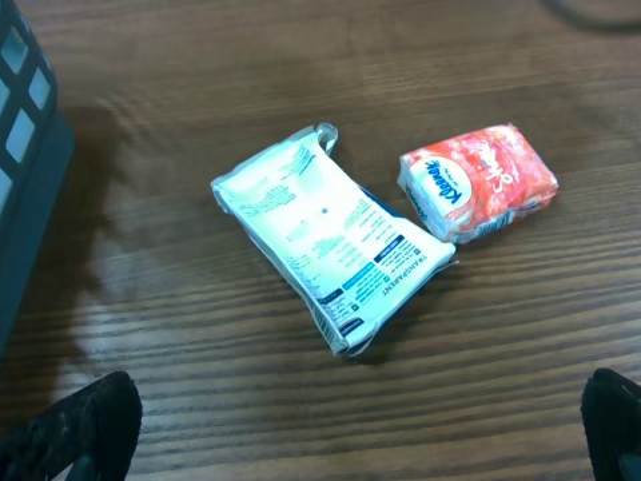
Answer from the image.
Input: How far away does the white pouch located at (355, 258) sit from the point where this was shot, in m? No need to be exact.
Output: Close to 0.21 meters.
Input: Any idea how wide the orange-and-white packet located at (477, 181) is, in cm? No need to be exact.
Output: Approximately 7 centimeters.
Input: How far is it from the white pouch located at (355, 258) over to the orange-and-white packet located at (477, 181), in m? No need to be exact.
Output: My estimate is 0.08 meters.
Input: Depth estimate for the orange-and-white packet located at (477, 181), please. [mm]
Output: Estimated at 228 millimeters.
